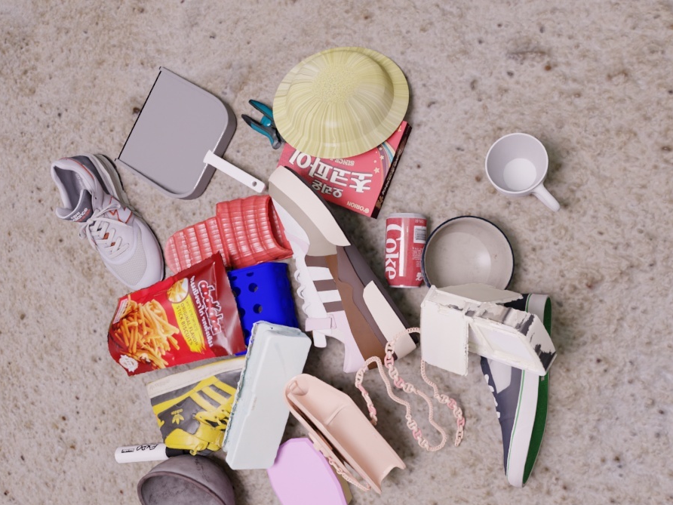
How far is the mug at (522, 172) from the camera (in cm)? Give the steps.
Endpoints: (494, 142), (557, 210)
Real size ≈ 11.4 cm
Size in pixels = √((557 − 494)² + (210 − 142)²) = 93 px
Focal length ≈ 690 px
Depth = focal length × real size ÷ size in pixels = 690 × 11.4 ÷ 93 = 84.6 cm
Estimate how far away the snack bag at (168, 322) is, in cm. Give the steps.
Endpoints: (107, 334), (237, 303)
Real size ≈ 18.5 cm
Size in pixels = √((237 − 107)² + (334 − 303)²) = 134 px
Depth = focal length × real size ÷ size in pixels = 690 × 18.5 ÷ 134 = 95.3 cm
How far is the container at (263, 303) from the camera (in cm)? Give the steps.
Endpoints: (228, 271), (247, 343)
Real size ≈ 10.4 cm
Size in pixels = √((247 − 228)² + (343 − 271)²) = 74 px
Depth = focal length × real size ÷ size in pixels = 690 × 10.4 ÷ 74 = 97.0 cm
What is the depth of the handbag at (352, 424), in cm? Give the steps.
Endpoints: (286, 402), (420, 331)
Real size ≈ 19.7 cm
Size in pixels = √((420 − 286)² + (402 − 331)²) = 152 px
Depth = focal length × real size ÷ size in pixels = 690 × 19.7 ÷ 152 = 89.4 cm
